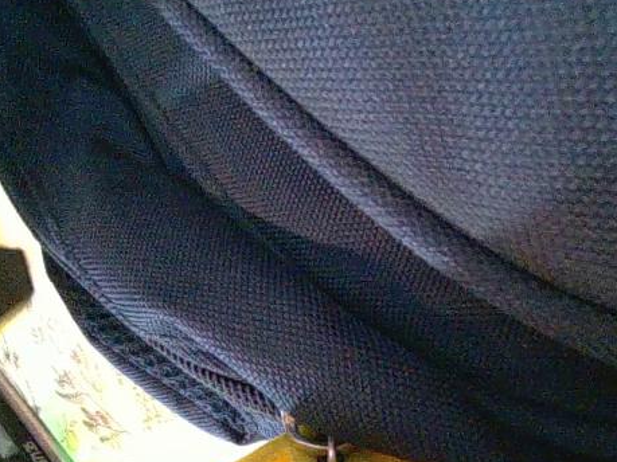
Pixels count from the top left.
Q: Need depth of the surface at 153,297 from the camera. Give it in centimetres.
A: I'd say 10.2 cm.
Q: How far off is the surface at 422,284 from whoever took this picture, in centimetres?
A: I'd estimate 9.0 cm.
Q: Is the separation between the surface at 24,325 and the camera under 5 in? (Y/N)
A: N
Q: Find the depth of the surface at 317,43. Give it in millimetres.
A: About 77 mm.
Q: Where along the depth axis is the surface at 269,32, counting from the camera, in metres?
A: Roughly 0.081 m from the viewpoint.
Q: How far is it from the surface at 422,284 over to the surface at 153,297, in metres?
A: About 0.051 m, straight-line.
